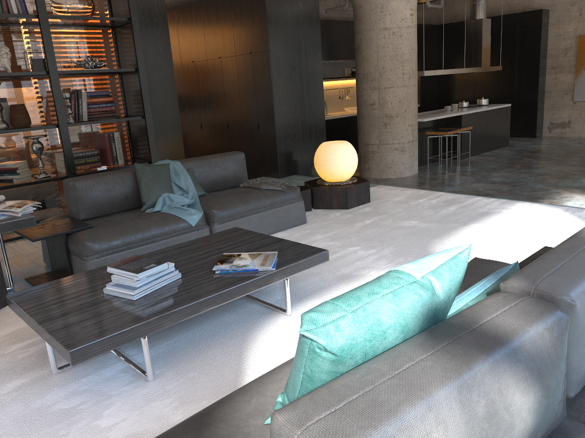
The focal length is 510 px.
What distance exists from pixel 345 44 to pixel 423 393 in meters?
11.4

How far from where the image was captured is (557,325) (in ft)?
4.07

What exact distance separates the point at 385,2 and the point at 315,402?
8344 mm

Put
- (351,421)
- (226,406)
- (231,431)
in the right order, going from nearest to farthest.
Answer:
(351,421) → (231,431) → (226,406)

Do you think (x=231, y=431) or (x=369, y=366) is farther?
(x=231, y=431)

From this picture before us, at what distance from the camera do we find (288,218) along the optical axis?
4555 mm

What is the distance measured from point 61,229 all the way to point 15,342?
1011 millimetres

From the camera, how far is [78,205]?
3863 millimetres

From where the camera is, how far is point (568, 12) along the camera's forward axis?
1187 cm

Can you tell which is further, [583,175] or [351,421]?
[583,175]

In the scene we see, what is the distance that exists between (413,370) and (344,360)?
5.8 inches

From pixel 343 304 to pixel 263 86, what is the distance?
6.14m

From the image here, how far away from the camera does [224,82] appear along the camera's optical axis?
755 centimetres

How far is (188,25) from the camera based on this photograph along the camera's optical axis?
7876mm

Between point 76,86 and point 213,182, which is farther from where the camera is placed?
point 76,86

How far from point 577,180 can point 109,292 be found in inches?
294

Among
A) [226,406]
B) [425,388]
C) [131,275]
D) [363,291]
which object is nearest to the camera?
[425,388]

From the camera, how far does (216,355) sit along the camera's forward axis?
2.47 m

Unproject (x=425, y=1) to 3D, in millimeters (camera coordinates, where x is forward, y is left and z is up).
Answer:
(11575, -3035, 4980)

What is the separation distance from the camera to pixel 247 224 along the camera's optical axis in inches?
167

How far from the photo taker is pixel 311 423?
2.95 feet

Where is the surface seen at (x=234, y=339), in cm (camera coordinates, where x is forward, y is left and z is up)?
(261, 30, -62)

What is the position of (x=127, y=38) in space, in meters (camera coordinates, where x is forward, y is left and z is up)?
(5.65, 1.84, 2.02)
